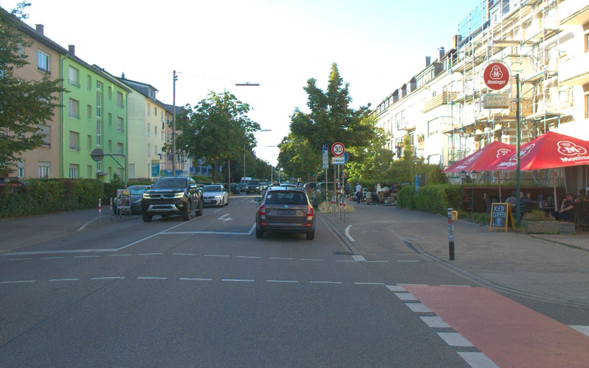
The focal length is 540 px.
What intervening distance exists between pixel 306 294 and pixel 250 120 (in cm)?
5078

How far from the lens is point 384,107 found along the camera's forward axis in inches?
3115

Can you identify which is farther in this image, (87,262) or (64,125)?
(64,125)

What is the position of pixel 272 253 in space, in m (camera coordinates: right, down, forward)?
(-0.50, 1.54, 12.53)

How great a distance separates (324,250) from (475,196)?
35.2ft

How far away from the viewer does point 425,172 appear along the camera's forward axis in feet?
104

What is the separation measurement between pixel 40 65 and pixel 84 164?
1085 cm

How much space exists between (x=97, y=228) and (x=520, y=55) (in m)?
26.3

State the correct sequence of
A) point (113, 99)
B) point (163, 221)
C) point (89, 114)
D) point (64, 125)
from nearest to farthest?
point (163, 221) → point (64, 125) → point (89, 114) → point (113, 99)

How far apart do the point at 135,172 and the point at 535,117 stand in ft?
184

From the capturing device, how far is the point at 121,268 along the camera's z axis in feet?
31.4

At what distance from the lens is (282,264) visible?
413 inches

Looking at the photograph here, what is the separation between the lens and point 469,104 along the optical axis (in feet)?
123

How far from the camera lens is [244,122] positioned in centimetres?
5526

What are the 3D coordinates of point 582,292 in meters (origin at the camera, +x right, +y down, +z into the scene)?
(4.37, 1.57, 8.13)

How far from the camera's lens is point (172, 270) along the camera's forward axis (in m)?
9.33

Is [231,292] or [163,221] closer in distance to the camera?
[231,292]

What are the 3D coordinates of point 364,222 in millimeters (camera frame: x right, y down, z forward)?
(2773, 1454, 21186)

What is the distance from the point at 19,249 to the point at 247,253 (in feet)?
19.8

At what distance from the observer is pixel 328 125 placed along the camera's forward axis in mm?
27662

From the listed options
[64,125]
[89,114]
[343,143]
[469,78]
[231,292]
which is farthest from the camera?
[89,114]

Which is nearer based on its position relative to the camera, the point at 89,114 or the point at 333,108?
the point at 333,108

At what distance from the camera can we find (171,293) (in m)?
7.40
